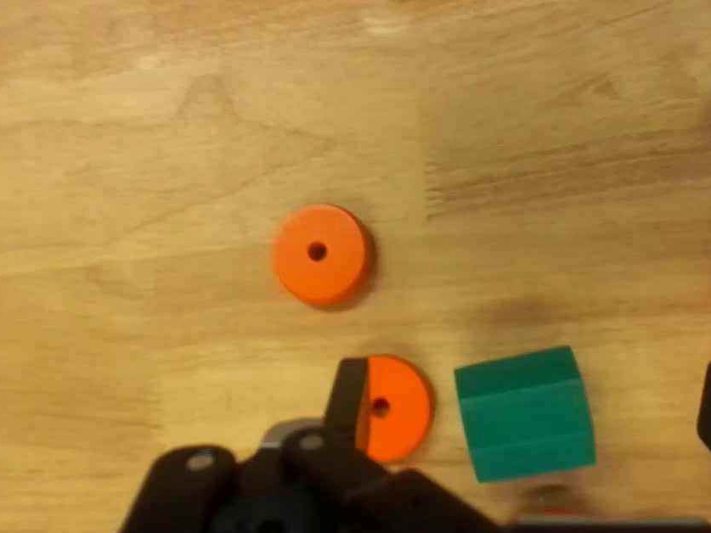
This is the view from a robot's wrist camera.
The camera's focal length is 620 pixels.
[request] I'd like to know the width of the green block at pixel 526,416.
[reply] roughly 1.5 in
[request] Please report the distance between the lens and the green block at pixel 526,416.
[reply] roughly 7.3 in
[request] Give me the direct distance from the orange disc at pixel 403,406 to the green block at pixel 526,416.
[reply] roughly 1.8 in
